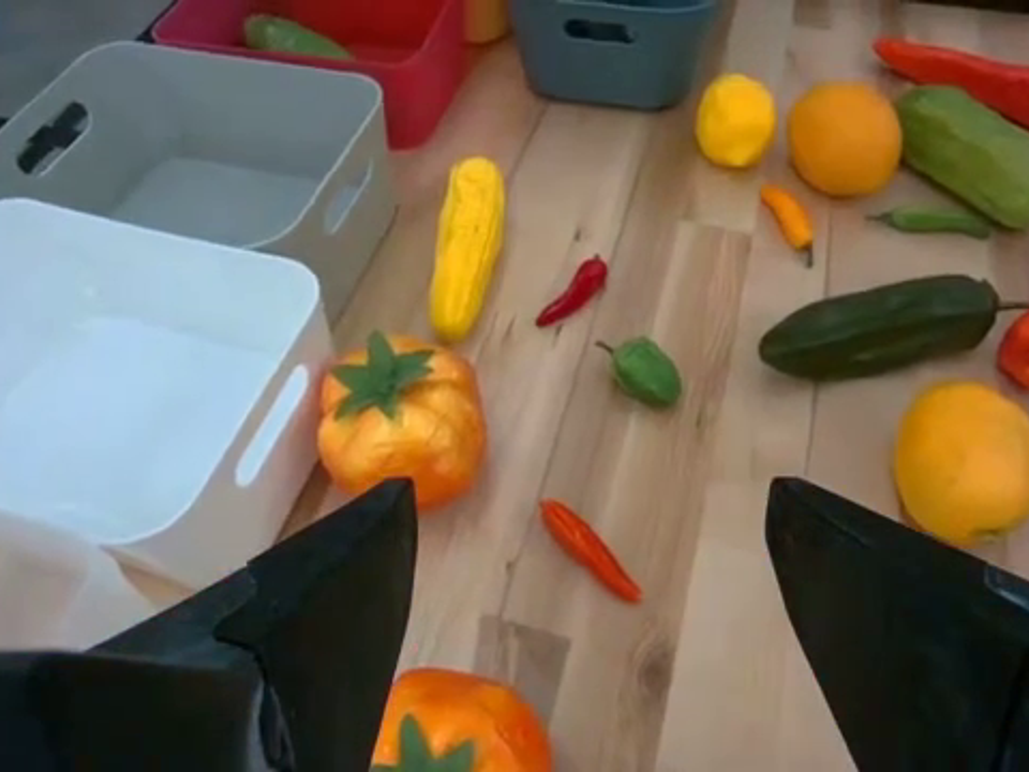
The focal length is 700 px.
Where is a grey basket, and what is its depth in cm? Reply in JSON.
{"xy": [217, 149], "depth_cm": 45.9}
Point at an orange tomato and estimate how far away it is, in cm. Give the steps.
Location: (408, 429)
Opposite edges: (320, 402), (486, 438)
Size in pixels = √((486 - 320)² + (438 - 402)²) = 170 px
Real size ≈ 7.2 cm
Distance = focal length × real size / size in pixels = 700 × 7.2 / 170 = 29.6 cm
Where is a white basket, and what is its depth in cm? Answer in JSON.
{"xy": [99, 408], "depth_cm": 36.4}
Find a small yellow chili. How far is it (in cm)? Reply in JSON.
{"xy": [789, 215], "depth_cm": 41.1}
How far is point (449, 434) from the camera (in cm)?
28.9
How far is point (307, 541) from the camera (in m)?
0.083
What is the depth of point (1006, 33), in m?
0.526
